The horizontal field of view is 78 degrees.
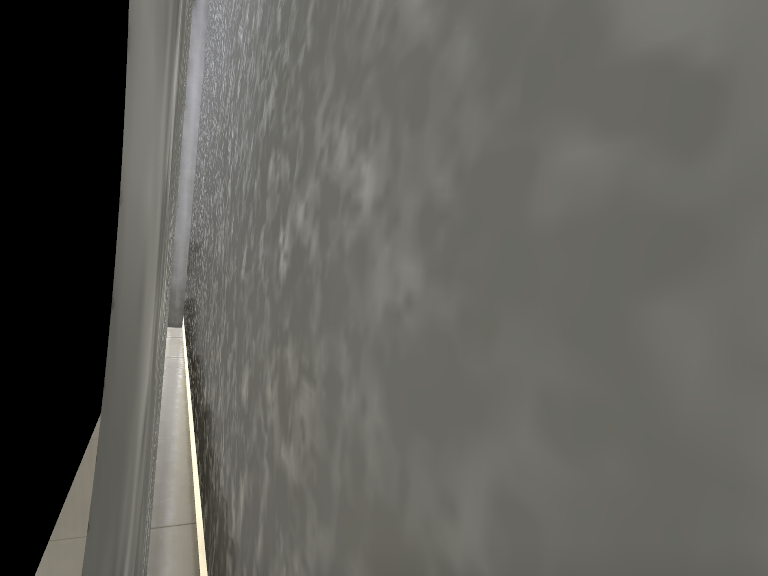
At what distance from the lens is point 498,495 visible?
0.149m

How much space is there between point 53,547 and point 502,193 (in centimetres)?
128.2

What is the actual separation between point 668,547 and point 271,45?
26.86 inches

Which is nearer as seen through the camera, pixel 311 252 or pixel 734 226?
pixel 734 226

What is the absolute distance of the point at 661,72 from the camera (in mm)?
108

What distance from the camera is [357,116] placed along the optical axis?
0.297 metres

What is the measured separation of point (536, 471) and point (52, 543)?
127.8cm

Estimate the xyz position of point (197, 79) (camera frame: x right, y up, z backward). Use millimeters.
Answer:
(-1311, 1466, -3352)

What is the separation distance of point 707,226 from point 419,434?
5.29 inches

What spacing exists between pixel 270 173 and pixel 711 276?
529mm

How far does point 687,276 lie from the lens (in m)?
0.100

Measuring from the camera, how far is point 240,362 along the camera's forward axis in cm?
67.9

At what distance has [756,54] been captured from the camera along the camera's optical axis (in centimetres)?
9.1

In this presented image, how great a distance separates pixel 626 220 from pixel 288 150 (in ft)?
1.366

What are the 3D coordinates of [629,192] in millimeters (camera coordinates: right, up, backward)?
(59, 23, -114)

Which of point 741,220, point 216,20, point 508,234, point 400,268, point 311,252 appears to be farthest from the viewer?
point 216,20

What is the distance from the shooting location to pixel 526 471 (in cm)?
13.9

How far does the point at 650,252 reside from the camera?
0.353 feet

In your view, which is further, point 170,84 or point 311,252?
point 311,252

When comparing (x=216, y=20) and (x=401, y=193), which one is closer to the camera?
(x=401, y=193)

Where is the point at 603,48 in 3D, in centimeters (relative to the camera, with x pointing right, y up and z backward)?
(5.7, 6.2, -12.4)

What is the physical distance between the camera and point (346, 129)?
0.315 meters

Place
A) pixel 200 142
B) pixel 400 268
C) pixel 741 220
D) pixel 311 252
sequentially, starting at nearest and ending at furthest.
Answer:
pixel 741 220
pixel 400 268
pixel 311 252
pixel 200 142
